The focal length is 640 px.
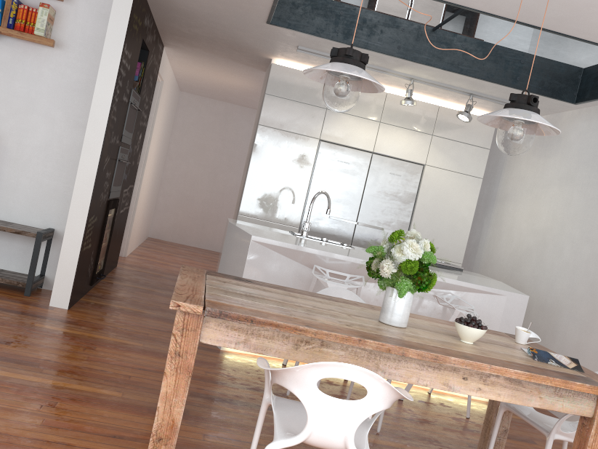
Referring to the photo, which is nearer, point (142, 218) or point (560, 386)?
point (560, 386)

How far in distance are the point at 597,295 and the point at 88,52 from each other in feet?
14.4

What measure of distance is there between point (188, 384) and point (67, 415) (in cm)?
87

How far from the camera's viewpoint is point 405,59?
531 centimetres

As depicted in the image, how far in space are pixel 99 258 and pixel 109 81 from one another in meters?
1.68

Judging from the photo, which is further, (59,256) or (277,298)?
(59,256)

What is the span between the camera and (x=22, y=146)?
519 cm

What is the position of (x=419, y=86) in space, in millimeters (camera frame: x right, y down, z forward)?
(1159, -1327, 6233)

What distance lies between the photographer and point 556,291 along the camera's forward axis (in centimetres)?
540

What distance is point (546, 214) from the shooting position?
584 cm

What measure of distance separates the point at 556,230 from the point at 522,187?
0.89 metres

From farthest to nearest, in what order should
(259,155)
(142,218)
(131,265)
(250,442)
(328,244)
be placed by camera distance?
(142,218)
(131,265)
(259,155)
(328,244)
(250,442)

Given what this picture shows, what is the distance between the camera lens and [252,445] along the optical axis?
257 cm

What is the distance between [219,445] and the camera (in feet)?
9.76

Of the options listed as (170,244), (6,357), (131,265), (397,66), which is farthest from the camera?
(170,244)

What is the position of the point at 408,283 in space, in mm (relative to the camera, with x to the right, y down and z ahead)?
(482, 259, 2841)

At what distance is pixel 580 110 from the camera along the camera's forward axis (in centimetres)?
567

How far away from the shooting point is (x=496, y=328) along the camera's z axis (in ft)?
15.9

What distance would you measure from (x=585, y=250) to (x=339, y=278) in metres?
2.01

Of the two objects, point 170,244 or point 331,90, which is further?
point 170,244

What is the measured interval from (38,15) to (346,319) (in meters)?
3.70

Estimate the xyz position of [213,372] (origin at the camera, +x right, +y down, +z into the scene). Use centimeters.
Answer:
(-55, 94, 409)

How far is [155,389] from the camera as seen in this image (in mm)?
3522
